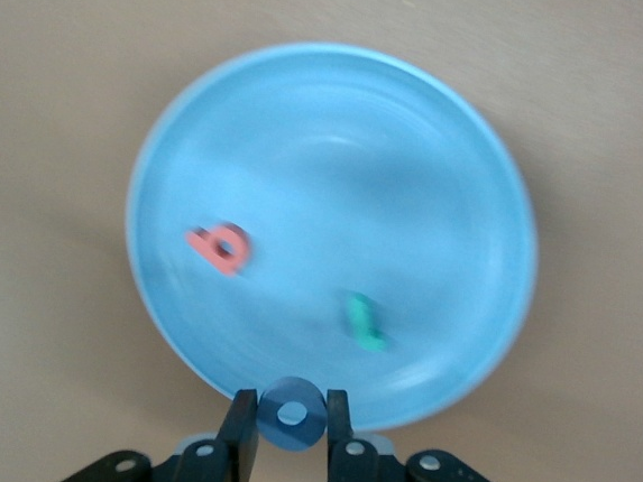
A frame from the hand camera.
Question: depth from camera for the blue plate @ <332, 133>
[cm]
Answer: 21.0 cm

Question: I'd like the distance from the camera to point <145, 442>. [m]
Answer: 0.302 m

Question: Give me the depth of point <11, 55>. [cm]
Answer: 23.2 cm

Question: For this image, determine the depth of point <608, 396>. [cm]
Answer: 23.2 cm

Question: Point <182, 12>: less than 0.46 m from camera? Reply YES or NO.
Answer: YES

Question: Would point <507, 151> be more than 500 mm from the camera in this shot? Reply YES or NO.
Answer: NO

